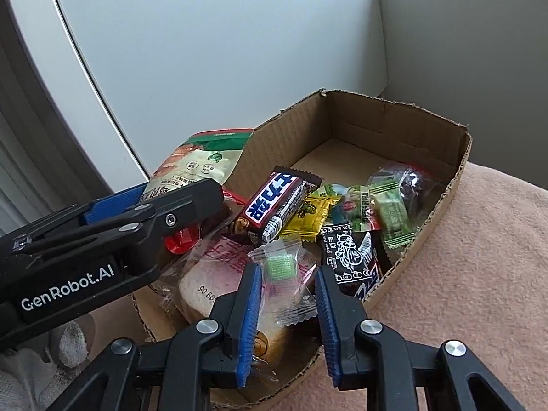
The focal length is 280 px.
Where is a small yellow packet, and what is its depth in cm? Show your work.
Location: (307, 220)
Edges: (298, 209), (323, 224)
Apparent size = √((323 − 298)² + (224 − 209)²) = 29 px
Physical size ≈ 2.0 cm
Distance = focal length × physical size / apparent size = 280 × 2.0 / 29 = 19.3 cm
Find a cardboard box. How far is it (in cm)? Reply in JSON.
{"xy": [336, 135], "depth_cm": 30.7}
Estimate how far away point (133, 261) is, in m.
0.07
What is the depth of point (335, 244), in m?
0.16
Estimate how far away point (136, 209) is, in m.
0.10
